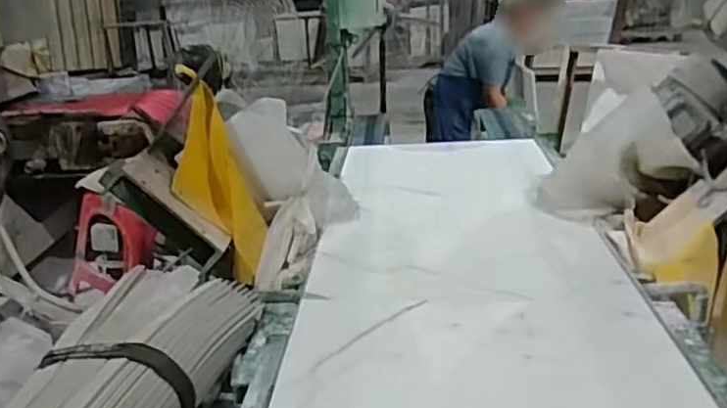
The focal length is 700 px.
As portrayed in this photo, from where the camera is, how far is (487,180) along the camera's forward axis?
1982mm

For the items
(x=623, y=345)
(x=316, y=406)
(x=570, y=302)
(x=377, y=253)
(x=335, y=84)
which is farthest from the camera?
(x=335, y=84)

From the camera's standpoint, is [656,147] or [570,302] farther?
[656,147]

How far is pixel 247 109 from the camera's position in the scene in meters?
1.714

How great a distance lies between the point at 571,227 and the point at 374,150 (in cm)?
87.5

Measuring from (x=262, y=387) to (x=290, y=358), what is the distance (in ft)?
0.273

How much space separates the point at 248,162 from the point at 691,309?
97.4cm

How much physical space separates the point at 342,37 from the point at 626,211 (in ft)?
4.974

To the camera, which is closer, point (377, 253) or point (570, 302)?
point (570, 302)

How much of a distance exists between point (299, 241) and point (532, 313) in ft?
1.958

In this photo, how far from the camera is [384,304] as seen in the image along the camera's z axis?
129.0 centimetres

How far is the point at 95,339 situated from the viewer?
1233 millimetres

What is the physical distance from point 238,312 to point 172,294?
136 millimetres

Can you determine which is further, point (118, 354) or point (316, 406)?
point (118, 354)

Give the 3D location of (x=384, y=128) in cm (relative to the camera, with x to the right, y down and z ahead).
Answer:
(7.5, -29.9, 288.5)

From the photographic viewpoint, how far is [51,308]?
247.0 centimetres

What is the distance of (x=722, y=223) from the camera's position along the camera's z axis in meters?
1.474

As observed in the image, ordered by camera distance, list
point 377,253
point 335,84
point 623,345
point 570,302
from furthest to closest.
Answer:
point 335,84
point 377,253
point 570,302
point 623,345

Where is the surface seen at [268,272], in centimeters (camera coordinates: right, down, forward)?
(-22.4, 16.2, 163.7)

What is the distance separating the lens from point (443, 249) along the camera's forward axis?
5.081ft

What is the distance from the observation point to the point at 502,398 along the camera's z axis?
1030 millimetres

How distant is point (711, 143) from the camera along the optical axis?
1.663m

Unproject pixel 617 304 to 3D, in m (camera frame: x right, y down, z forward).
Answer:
(0.431, 0.176, 1.273)
